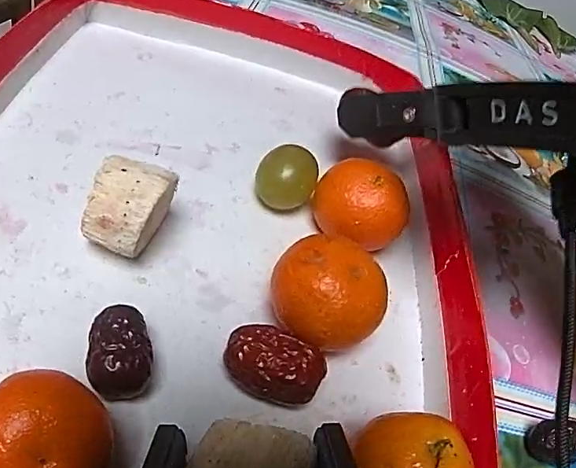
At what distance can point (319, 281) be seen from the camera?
0.138 meters

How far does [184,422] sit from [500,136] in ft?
0.387

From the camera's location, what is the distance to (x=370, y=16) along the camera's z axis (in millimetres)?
404

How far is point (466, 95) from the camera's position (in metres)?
0.124

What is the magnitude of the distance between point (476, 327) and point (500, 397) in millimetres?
47

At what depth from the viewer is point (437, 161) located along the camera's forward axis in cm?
22.3

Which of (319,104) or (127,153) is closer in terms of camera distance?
(127,153)

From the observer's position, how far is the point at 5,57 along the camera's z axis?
0.597 feet

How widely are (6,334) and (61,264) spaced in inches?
1.21

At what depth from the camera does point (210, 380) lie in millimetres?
138

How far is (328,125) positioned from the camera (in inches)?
9.71

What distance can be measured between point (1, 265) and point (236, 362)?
86 mm

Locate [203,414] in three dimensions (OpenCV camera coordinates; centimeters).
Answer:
(-2.4, 5.1, 13.0)

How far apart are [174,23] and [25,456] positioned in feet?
0.791

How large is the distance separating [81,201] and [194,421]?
0.091m

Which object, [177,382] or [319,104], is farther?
[319,104]

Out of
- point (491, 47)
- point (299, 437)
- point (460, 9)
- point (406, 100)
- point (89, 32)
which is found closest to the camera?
point (299, 437)

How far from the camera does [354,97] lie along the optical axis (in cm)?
19.4

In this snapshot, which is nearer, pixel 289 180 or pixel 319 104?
pixel 289 180

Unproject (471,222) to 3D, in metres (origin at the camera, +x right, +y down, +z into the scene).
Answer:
(0.097, -0.009, 0.246)

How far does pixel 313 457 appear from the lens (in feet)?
0.347

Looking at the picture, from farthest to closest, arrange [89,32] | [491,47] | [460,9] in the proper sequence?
[460,9]
[491,47]
[89,32]

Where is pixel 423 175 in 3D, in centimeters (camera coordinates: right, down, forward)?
(6.6, -3.0, 22.9)
